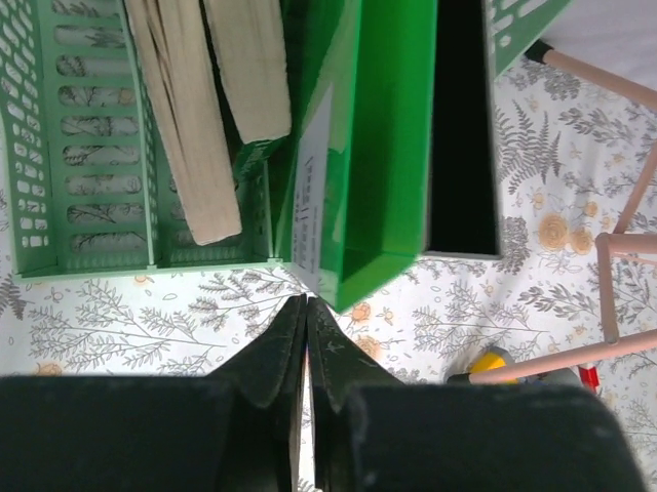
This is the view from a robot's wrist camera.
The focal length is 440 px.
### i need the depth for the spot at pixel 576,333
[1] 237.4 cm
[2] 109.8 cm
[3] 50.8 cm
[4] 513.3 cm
3

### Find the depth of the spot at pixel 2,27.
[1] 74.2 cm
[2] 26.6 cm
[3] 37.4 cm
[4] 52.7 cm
2

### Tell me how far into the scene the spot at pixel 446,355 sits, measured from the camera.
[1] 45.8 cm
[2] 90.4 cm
1

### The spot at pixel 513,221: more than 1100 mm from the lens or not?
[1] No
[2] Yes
1

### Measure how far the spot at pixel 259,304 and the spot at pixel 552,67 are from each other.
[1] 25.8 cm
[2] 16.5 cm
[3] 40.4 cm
3

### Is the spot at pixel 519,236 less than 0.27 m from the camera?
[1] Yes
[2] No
2

